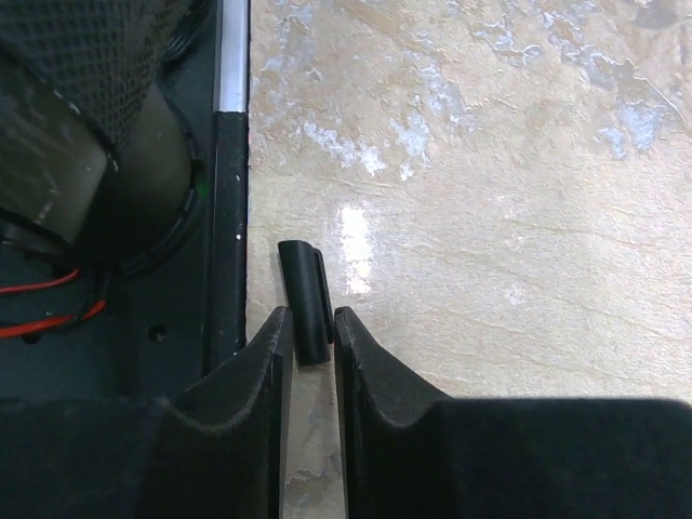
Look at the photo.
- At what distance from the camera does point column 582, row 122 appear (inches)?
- approx. 7.2 inches
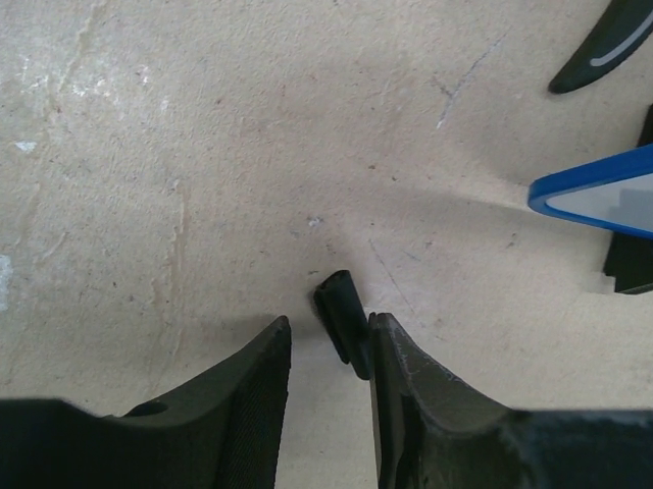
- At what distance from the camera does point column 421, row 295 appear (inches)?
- approx. 6.4 inches
